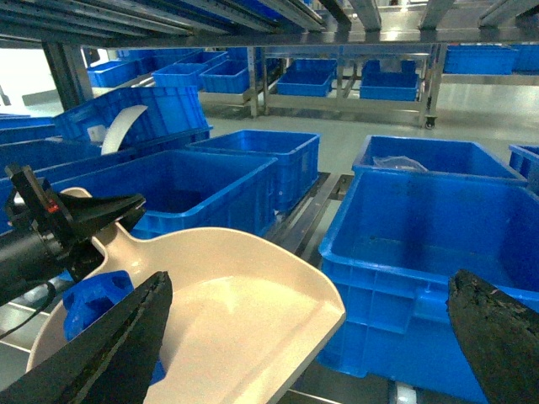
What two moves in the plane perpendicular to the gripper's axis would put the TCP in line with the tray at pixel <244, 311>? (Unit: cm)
Move the gripper 4.0 cm left and 16.9 cm down.

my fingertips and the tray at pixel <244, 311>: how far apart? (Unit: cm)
Something like 22.7 cm.

